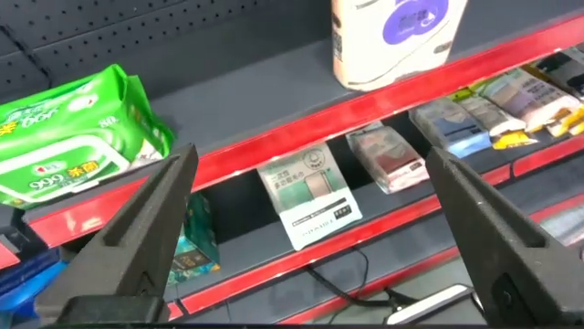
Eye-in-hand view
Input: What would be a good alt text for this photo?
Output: A tilted view past two dark gripper fingers of store shelves holding a few packaged goods.
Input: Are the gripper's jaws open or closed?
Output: Open
Input: Tell me how far into the scene the green plastic wipes pack at <74, 137> sits, measured from the camera.
Output: approximately 11.0 in
Input: How far does the white purple-printed toilet-roll pack at <397, 37> lie from the point of view of this shot?
Output: approximately 13.1 in
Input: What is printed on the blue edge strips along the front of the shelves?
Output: The strips along the front of the shelves are red, not blue.
